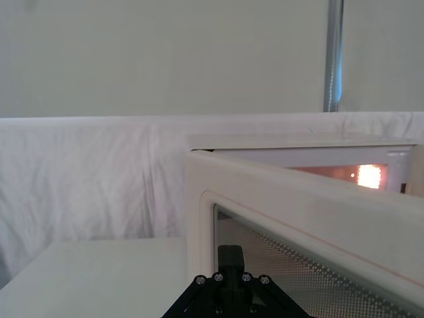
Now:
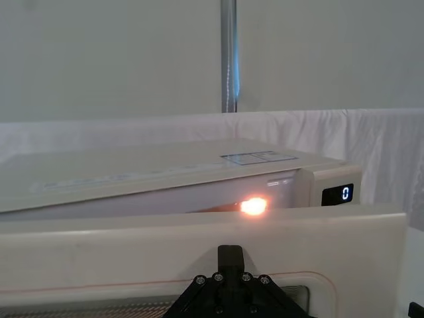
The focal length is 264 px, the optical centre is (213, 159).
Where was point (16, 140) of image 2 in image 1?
[180, 127]
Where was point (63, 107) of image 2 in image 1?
[197, 108]
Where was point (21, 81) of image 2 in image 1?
[171, 88]
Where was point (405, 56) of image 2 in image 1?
out of view
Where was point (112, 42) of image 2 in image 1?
[236, 56]
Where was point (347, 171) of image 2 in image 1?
out of view
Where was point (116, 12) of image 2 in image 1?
[241, 33]
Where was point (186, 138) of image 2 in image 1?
[299, 132]
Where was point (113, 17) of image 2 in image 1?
[239, 37]
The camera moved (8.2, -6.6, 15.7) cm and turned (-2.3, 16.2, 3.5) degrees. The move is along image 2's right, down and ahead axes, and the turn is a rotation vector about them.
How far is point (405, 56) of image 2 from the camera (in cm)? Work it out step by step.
Match in image 1: out of view, so can't triangulate
Estimated depth ~ 114.0 cm
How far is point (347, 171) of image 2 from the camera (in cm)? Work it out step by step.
Match in image 1: out of view, so can't triangulate
Estimated depth ~ 31.7 cm
